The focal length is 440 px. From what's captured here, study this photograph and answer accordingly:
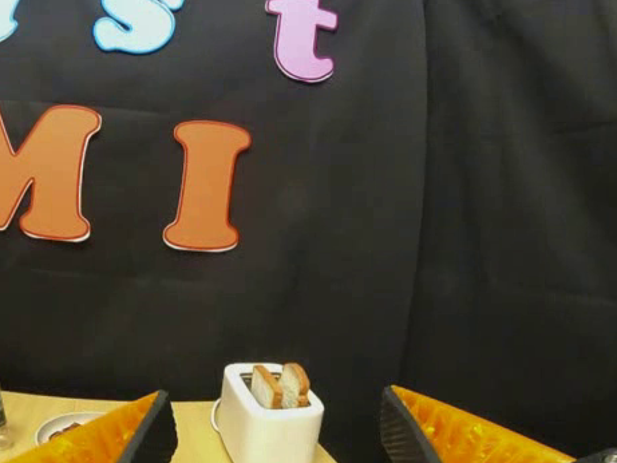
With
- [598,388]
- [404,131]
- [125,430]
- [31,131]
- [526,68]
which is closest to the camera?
[125,430]

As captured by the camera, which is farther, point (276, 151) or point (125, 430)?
point (276, 151)

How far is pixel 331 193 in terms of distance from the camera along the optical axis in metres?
0.985

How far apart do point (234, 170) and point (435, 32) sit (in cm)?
75.9

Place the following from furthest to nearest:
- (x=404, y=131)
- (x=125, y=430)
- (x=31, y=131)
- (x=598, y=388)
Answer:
(x=404, y=131) > (x=31, y=131) > (x=598, y=388) > (x=125, y=430)

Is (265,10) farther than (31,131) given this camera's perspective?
Yes

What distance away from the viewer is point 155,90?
2.659 ft

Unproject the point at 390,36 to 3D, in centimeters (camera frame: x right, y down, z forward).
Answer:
(22.9, -58.5, 102.3)

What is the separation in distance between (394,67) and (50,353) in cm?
113.3

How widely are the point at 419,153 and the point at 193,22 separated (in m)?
0.662

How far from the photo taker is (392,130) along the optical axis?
1031 mm

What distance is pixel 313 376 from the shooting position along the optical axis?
3.267ft

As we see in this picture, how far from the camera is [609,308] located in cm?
61.5

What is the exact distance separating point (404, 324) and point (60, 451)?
1.029 metres

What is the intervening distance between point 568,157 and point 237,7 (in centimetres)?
82.2

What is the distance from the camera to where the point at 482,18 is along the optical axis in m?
0.947

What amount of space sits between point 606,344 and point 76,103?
1.144 m

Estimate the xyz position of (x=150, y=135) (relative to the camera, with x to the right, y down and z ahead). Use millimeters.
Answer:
(-324, -222, 817)

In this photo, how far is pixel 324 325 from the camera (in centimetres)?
99.9

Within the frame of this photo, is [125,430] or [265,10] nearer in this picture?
[125,430]

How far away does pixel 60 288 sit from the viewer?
76.3 centimetres

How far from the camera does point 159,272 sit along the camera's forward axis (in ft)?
2.778

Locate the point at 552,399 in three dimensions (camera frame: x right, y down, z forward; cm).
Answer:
(46.5, 36.4, 65.7)
